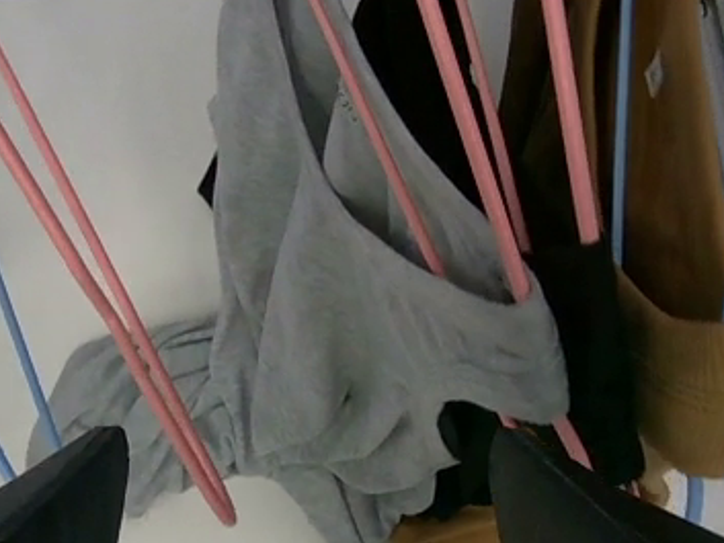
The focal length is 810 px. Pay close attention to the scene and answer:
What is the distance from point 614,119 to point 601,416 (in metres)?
0.134

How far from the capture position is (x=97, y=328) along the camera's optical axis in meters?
0.561

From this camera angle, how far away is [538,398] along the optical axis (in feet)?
0.679

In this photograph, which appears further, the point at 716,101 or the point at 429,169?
the point at 716,101

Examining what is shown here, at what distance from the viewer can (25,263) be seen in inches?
22.72

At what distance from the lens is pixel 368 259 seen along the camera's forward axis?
320mm

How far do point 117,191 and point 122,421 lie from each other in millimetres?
182

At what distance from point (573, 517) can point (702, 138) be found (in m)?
0.167

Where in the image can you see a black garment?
(417, 54)

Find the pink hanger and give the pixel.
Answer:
(476, 146)

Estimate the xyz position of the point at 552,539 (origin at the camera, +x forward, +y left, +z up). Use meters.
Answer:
(0.112, -0.027, -0.038)

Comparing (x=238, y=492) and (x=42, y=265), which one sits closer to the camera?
(x=238, y=492)

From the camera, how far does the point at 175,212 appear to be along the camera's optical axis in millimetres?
590

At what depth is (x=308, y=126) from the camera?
35.7 cm

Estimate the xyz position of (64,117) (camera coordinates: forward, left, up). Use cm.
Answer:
(61.6, 22.9, 11.8)

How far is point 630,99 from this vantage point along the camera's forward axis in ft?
0.956

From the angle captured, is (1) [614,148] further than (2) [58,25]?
No

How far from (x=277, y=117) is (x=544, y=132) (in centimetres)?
12.3

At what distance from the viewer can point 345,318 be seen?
16.33 inches
